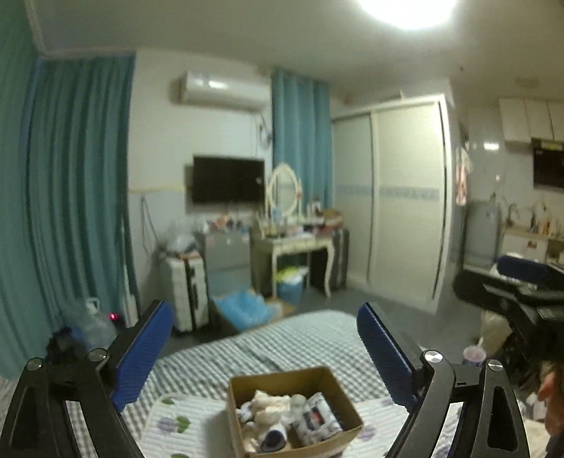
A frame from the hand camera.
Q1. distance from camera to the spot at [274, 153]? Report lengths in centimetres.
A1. 252.1 centimetres.

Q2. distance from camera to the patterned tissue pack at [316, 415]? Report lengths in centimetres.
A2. 37.4 centimetres.

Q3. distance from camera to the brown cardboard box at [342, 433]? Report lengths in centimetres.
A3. 30.4 centimetres.

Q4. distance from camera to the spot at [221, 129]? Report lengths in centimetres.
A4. 216.0 centimetres.

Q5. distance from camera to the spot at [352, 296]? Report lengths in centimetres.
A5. 252.8 centimetres.

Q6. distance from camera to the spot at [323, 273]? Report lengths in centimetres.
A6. 263.3 centimetres.

